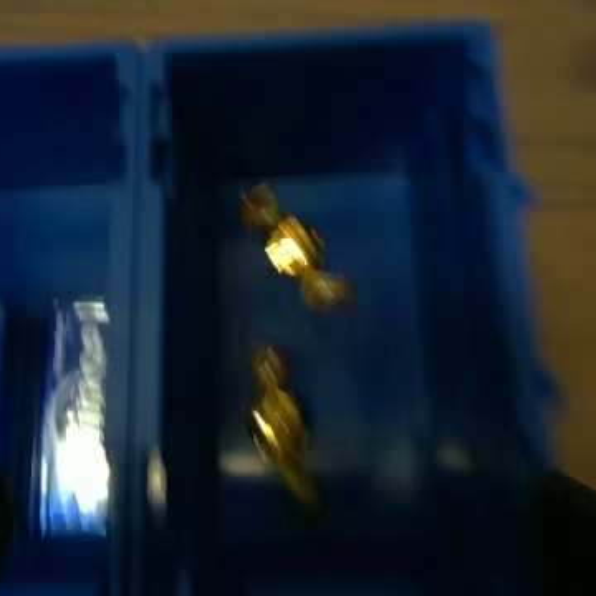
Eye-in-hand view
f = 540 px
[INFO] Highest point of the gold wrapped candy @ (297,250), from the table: 17 mm
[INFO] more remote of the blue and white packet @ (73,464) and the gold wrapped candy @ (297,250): The gold wrapped candy
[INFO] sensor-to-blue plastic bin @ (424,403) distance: 203 mm
